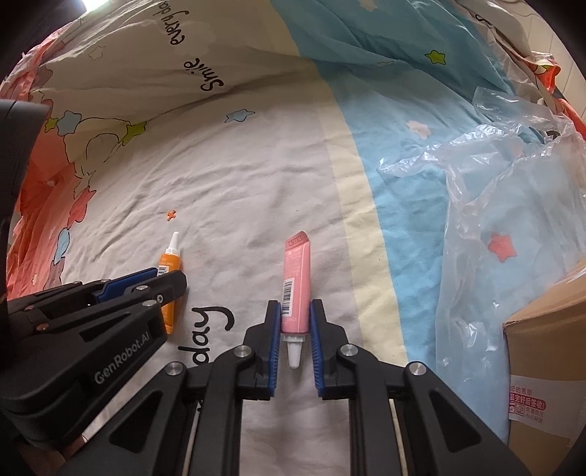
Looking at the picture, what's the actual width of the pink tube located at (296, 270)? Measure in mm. Roughly 15 millimetres.
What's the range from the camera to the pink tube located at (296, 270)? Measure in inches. Close to 4.8 inches.
